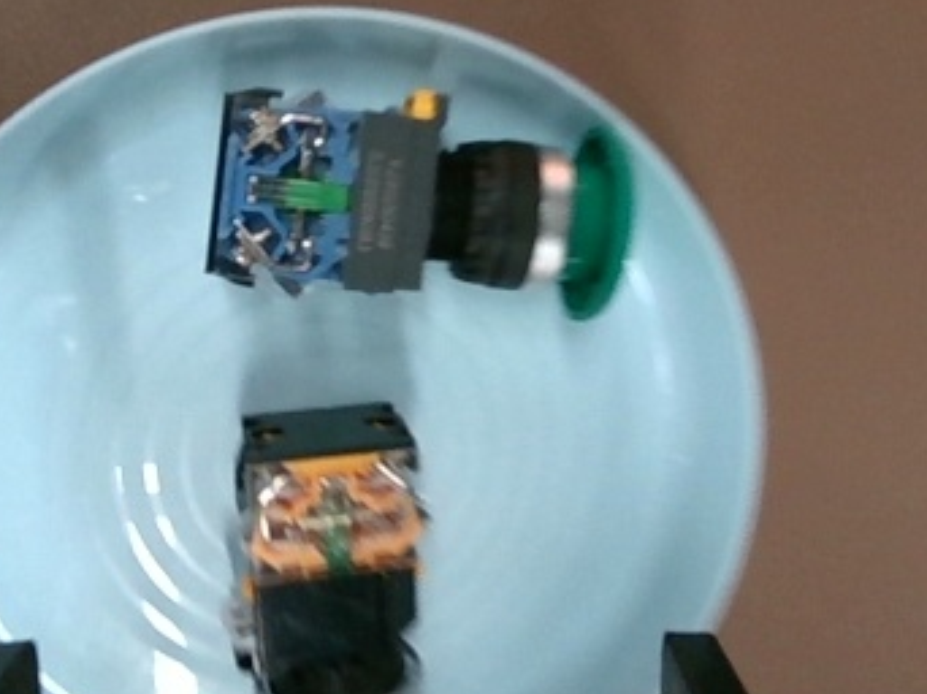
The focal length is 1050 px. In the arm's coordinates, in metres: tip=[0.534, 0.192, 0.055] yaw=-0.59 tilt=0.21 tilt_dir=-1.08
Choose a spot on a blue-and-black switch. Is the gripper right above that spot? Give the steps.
Blue-and-black switch: at (410, 204)
Going straight down, the gripper lands at: (331, 551)
Error right in the image ~ 0.017 m
Error up in the image ~ 0.067 m
Image right, in the arm's axes = (cos(yaw), sin(yaw)) = (cos(-0.59), sin(-0.59)) = (0.831, -0.556)
Image up, in the arm's axes = (-sin(yaw), cos(yaw)) = (0.556, 0.831)
Move = error right * image right + error up * image up = 0.017 * (0.831, -0.556) + 0.067 * (0.556, 0.831) = (0.051, 0.046) m
Target = tip + move = (0.534, 0.192) + (0.051, 0.046) = (0.585, 0.238) m
Distance to move = sqrt(0.051**2 + 0.046**2) = 0.069 m
Lined up (within 0.02 m)? 0.069 >= 0.02, so no
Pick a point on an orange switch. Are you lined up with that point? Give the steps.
Orange switch: at (329, 578)
Going straight down, the gripper lands at: (331, 551)
Error right in the image ~ 0.000 m
Error up in the image ~ -0.005 m
Image right, in the arm's axes = (cos(yaw), sin(yaw)) = (cos(-0.59), sin(-0.59)) = (0.831, -0.556)
Image up, in the arm's axes = (-sin(yaw), cos(yaw)) = (0.556, 0.831)
Move = error right * image right + error up * image up = 0.000 * (0.831, -0.556) + (-0.005) * (0.556, 0.831) = (-0.003, -0.004) m
Target = tip + move = (0.534, 0.192) + (-0.003, -0.004) = (0.531, 0.188) m
Distance to move = sqrt((-0.003)**2 + (-0.004)**2) = 0.005 m
Lined up (within 0.02 m)? 0.005 < 0.02, so yes
